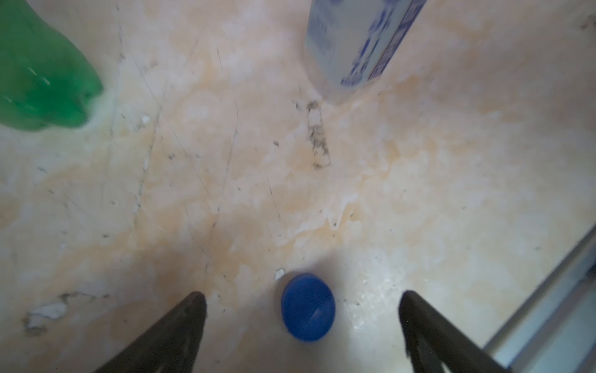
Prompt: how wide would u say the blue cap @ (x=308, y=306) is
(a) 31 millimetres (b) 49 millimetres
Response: a

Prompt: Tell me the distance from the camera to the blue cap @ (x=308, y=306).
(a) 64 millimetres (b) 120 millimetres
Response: b

